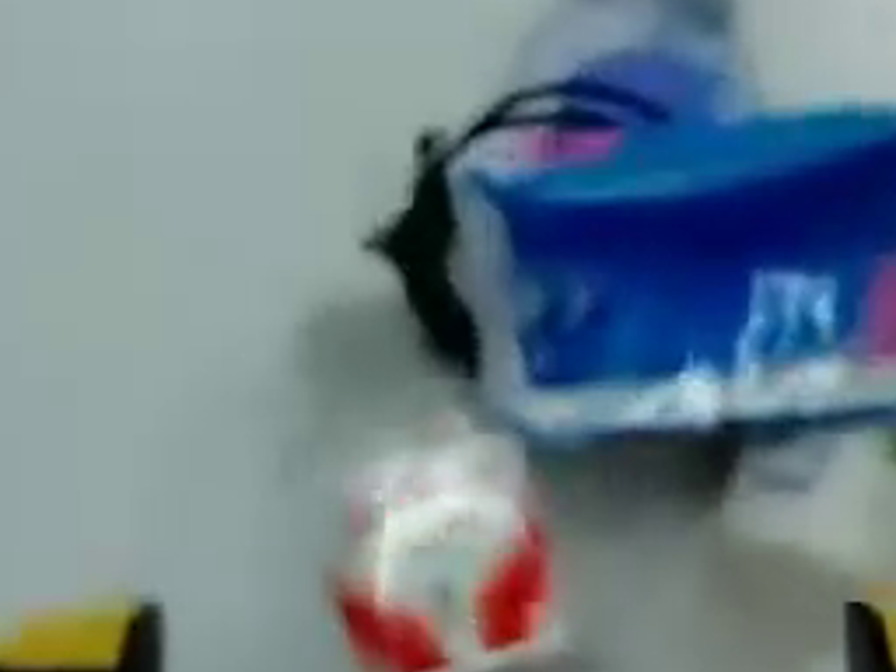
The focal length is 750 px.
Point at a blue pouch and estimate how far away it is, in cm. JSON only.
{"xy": [754, 271], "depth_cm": 18.4}
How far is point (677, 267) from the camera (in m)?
0.187
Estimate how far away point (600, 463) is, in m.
0.216
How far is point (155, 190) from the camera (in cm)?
25.0
